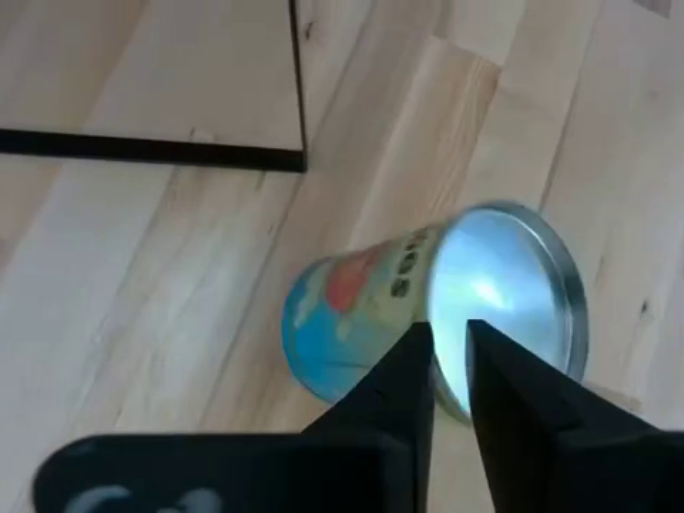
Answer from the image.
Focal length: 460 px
Hey, can you tell me whether the silver lid near 505,282 is to the left of the gripper? (yes/no)
No
As the camera sees it, how much left or right, up or down, and forward or back does the silver lid near 505,282 need to travel to get to the can near 482,265? Report lengths in cm.
Left 0.7 cm, up 0.5 cm, back 0.3 cm
